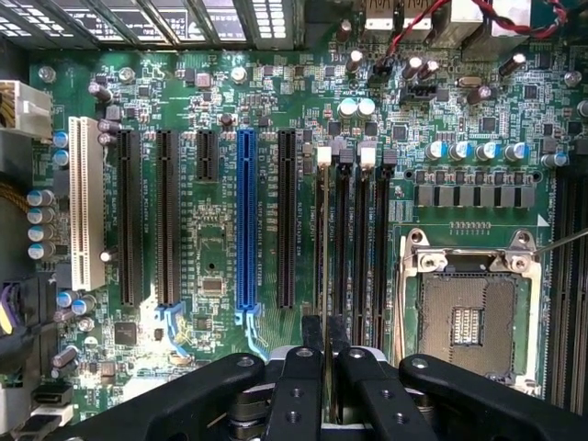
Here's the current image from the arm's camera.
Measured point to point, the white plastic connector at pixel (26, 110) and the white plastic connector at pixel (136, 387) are 14.9 cm apart.
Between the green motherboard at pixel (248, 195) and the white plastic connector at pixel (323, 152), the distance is 4.2 cm.
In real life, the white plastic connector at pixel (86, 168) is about 8.4 cm long.
